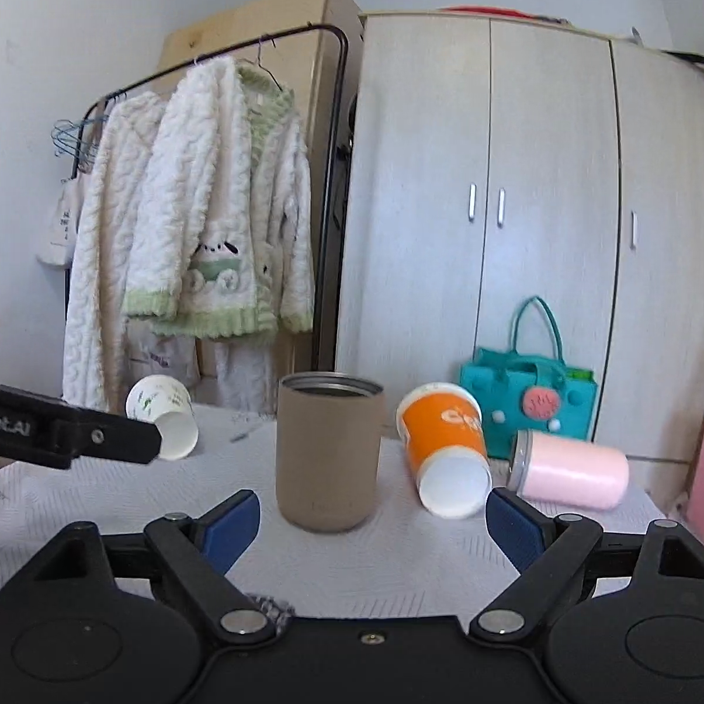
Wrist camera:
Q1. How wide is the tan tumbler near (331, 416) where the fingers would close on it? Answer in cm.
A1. The tan tumbler near (331, 416): about 7.2 centimetres.

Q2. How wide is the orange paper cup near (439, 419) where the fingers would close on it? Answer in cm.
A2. The orange paper cup near (439, 419): about 6.6 centimetres.

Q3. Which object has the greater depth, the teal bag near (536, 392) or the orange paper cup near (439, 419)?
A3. The teal bag is further away.

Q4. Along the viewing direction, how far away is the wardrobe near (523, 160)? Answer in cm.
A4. I'd estimate 93.4 centimetres.

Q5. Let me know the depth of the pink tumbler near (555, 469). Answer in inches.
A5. It's 14.1 inches away.

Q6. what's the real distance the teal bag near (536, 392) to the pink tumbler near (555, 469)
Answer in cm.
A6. Close to 51.3 centimetres.

